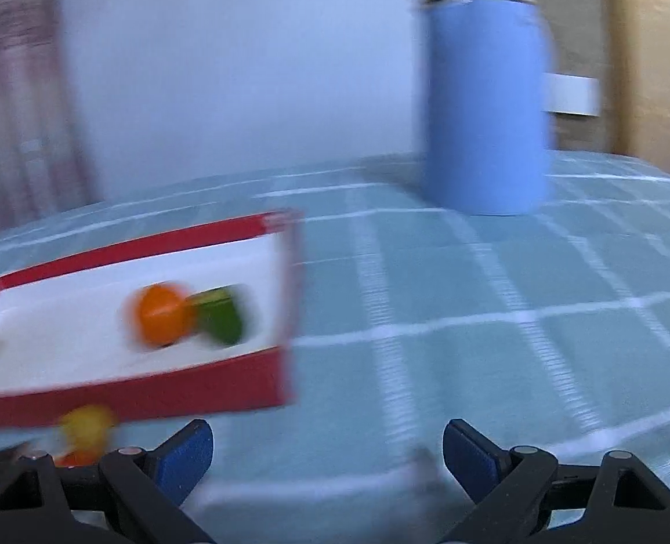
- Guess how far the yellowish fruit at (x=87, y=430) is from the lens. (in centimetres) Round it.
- 17 centimetres
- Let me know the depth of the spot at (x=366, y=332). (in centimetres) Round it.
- 25 centimetres
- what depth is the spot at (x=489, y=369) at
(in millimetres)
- 210 millimetres
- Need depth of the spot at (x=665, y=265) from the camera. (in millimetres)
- 285 millimetres
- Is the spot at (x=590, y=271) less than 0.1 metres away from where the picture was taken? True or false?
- False
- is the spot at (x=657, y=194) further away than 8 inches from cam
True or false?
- True
